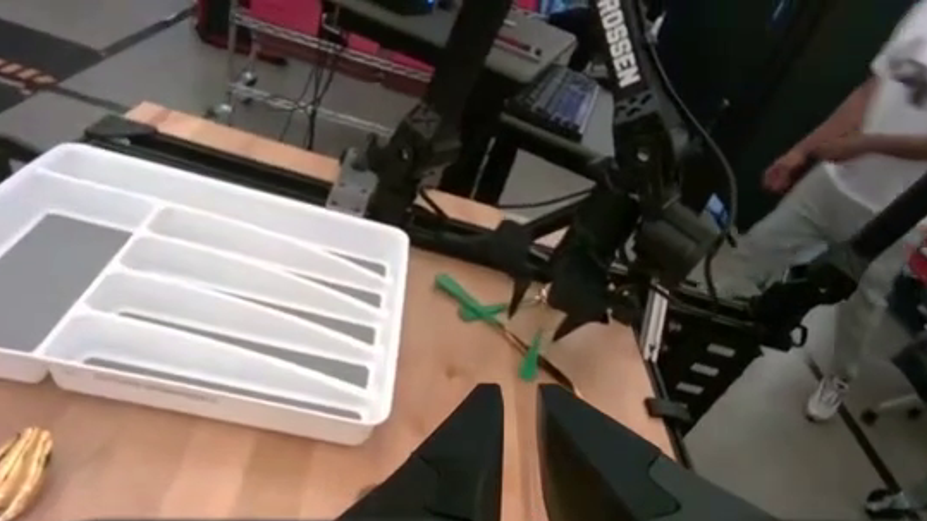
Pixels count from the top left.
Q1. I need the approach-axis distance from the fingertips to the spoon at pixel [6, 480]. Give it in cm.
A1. 19.9

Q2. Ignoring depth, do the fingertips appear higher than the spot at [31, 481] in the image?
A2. yes

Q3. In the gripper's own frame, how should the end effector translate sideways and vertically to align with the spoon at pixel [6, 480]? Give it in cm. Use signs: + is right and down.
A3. -30.7, 16.6

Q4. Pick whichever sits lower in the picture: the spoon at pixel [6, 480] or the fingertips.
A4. the spoon at pixel [6, 480]

